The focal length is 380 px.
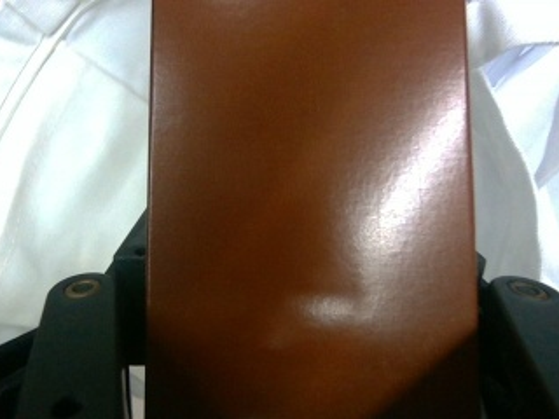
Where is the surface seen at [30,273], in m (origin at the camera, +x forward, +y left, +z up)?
(0.195, 0.136, -0.035)

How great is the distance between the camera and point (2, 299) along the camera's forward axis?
182 millimetres

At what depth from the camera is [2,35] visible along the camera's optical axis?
17.7 centimetres

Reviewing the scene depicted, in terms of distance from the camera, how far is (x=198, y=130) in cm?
7.1

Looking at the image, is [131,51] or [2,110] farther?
[131,51]

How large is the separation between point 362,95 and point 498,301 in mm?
46

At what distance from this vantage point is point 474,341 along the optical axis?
0.236 feet

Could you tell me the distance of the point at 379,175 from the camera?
0.237 ft

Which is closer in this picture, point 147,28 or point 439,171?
point 439,171

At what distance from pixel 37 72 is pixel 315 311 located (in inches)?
8.08

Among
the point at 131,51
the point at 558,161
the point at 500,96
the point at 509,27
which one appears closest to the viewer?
the point at 509,27

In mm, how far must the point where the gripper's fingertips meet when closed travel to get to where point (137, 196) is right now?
160

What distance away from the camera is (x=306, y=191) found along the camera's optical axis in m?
0.071

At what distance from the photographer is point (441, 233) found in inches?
2.84

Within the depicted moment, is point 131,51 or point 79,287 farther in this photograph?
point 131,51

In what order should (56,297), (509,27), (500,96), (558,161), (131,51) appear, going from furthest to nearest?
(500,96) → (131,51) → (558,161) → (509,27) → (56,297)

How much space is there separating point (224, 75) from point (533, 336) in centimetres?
6.9

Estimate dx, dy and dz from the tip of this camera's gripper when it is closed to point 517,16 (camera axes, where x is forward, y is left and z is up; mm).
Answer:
(19, -79, 72)

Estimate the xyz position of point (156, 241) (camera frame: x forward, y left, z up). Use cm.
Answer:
(6.9, 2.3, -0.6)

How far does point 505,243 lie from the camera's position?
174 millimetres

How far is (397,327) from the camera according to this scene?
2.79 inches

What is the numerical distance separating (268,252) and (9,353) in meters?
0.052

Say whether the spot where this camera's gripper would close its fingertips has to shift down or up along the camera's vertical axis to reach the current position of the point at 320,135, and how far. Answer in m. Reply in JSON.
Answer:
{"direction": "up", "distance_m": 0.021}

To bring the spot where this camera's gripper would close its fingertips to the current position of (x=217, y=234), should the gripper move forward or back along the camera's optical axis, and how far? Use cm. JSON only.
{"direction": "back", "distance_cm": 4.4}

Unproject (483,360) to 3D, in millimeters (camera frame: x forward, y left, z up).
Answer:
(75, -38, -29)

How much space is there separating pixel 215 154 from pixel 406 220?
0.122 feet

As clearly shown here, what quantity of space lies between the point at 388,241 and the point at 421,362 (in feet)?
0.074
